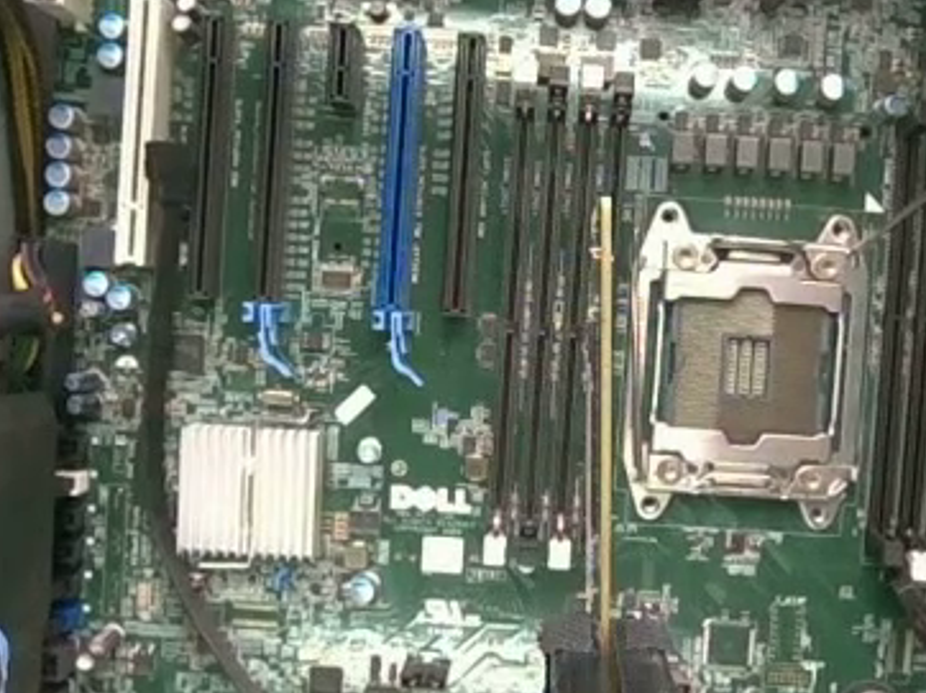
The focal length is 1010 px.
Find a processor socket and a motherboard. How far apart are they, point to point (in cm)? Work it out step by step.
Processor socket: pixel (745, 326), depth ≈ 32.8 cm
Motherboard: pixel (456, 116), depth ≈ 32.4 cm
Difference across the image ≈ 11.5 cm
Depth difference = 32.8 - 32.4 = 0.4 cm
Total distance = √(difference across the image² + depth difference²) = √(11.5² + 0.4²) = 11.5 cm
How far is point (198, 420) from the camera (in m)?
0.329
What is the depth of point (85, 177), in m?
0.325
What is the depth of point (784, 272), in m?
0.327
